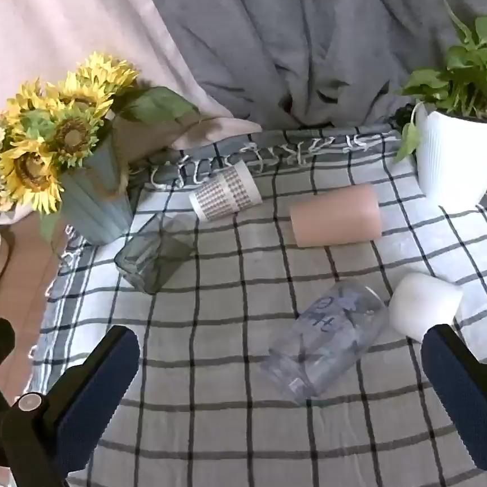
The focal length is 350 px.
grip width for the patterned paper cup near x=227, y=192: 0.058 meters.
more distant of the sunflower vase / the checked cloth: The sunflower vase.
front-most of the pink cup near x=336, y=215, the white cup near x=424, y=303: The white cup.
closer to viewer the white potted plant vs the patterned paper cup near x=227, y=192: The white potted plant.
